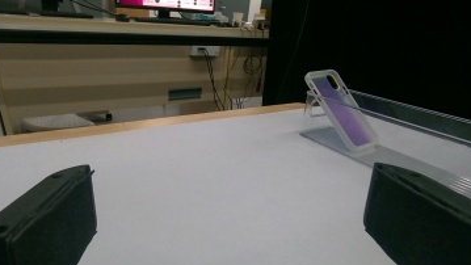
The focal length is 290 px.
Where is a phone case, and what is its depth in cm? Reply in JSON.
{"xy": [327, 87], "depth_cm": 46.2}
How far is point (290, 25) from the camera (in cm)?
132.1
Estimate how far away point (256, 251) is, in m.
0.229
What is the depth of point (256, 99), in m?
1.835
